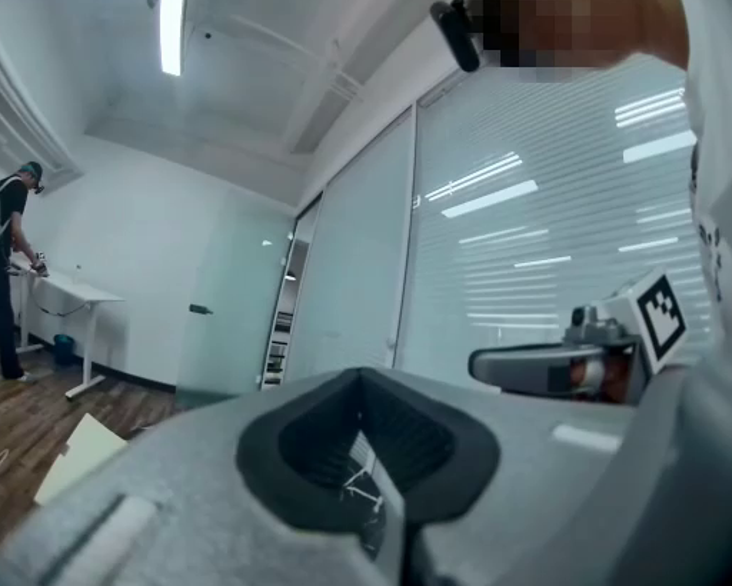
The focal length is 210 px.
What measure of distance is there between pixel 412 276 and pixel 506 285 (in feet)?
1.038

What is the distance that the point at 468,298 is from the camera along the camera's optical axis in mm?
571

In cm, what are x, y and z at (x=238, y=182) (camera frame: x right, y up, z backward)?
(-154.6, 131.3, -213.0)

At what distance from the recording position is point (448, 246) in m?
0.649

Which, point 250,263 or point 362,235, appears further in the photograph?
point 250,263

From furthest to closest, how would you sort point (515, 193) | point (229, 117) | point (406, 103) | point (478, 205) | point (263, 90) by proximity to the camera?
1. point (229, 117)
2. point (263, 90)
3. point (406, 103)
4. point (478, 205)
5. point (515, 193)

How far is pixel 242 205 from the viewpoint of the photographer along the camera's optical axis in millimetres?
2093

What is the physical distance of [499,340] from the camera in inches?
19.03

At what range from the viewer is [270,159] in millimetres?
2358

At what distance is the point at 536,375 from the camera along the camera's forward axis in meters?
0.134

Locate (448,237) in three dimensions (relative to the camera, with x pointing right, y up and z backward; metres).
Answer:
(0.264, 0.171, -0.654)

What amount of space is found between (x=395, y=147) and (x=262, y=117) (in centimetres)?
230.2

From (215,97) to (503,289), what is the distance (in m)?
3.339

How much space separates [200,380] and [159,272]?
3.909 feet

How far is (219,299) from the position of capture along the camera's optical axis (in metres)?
1.956

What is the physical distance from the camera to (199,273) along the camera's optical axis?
1.836m

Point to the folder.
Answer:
(77, 450)

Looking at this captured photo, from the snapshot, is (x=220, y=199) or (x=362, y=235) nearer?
(x=362, y=235)
